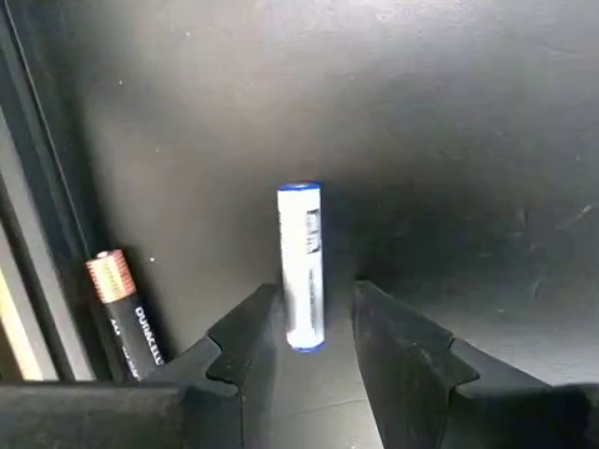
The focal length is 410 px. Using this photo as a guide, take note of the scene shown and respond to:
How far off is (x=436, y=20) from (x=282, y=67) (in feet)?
0.11

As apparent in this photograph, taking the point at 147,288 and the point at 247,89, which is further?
the point at 147,288

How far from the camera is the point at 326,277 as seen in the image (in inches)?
4.15

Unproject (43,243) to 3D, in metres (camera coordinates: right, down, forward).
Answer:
(-0.068, 0.005, 0.102)

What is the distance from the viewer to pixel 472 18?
0.08 m

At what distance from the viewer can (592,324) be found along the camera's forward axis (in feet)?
0.30

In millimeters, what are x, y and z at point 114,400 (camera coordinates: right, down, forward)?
(-16, 15, 34)

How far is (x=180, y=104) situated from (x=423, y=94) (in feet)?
0.19

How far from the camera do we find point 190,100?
9.7cm

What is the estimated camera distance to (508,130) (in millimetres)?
85

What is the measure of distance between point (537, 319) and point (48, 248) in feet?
0.40

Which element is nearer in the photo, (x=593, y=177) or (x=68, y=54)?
(x=593, y=177)

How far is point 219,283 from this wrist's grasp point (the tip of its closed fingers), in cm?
2.7

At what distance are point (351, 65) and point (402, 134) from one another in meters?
0.02

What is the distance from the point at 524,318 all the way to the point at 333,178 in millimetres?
54

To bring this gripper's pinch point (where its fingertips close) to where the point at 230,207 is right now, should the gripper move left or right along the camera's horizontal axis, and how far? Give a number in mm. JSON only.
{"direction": "left", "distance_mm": 22}

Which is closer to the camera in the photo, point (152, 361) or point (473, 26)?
point (473, 26)

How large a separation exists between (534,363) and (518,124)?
56 mm

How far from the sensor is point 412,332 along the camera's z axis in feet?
0.24

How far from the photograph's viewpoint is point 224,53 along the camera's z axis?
9.3 centimetres

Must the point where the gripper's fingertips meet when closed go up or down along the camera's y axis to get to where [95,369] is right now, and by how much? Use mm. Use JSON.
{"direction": "down", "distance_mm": 21}

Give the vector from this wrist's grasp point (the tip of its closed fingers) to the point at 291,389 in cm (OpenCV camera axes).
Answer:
(-0.7, 2.7, 0.5)

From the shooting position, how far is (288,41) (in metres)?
0.09

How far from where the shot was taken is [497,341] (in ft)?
0.32

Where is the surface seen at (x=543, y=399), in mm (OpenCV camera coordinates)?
(23, 17, 39)
